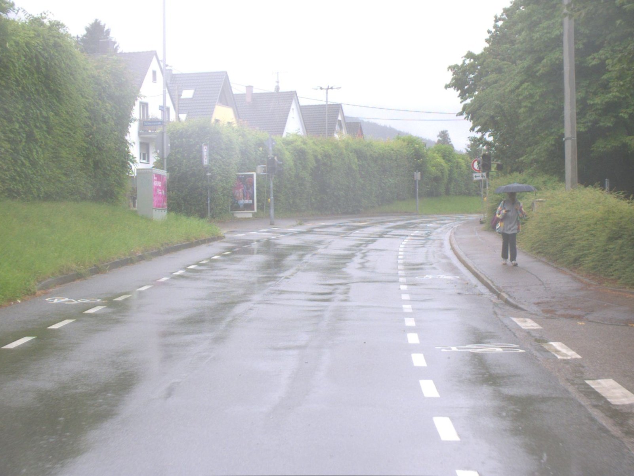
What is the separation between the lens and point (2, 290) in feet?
61.9

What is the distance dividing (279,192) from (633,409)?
2408 inches

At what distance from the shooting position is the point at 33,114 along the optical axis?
105 ft

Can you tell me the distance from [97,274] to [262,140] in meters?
42.3

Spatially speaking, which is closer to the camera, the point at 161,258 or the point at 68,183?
the point at 161,258

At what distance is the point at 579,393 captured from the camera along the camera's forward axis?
1104 cm

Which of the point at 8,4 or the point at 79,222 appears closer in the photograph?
the point at 8,4

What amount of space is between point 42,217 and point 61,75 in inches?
223

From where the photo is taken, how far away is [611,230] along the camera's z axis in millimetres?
23765

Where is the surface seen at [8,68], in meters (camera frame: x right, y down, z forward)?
(-6.80, -3.71, 29.84)

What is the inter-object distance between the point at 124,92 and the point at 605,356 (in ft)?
102

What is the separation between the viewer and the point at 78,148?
36145 millimetres

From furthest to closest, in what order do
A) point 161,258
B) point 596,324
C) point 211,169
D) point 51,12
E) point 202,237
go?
point 211,169, point 202,237, point 51,12, point 161,258, point 596,324

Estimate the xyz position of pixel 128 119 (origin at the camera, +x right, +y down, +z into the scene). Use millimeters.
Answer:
(-6037, -3744, 43362)

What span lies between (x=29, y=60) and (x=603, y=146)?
82.1 feet

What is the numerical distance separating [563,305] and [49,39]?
705 inches

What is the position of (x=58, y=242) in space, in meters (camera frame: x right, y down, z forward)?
(-5.06, 0.10, 26.50)

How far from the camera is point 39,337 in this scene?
14.7 metres

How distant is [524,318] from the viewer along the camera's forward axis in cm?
1787

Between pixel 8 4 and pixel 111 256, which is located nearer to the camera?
pixel 111 256

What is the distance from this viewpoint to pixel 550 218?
1228 inches

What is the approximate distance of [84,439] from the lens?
8804 millimetres

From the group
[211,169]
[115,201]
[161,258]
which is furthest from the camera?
[211,169]
